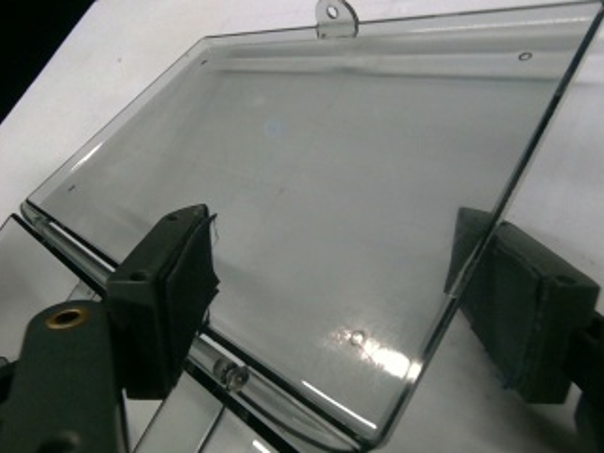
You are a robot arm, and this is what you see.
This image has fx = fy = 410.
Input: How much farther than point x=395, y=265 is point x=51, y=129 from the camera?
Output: Approx. 20.1 cm.
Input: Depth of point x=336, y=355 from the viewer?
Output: Approx. 11.3 cm.
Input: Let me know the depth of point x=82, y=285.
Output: Approx. 20.0 cm.
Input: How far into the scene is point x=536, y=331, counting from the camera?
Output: Approx. 6.9 cm.
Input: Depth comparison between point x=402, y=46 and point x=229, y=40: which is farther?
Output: Point x=229, y=40.
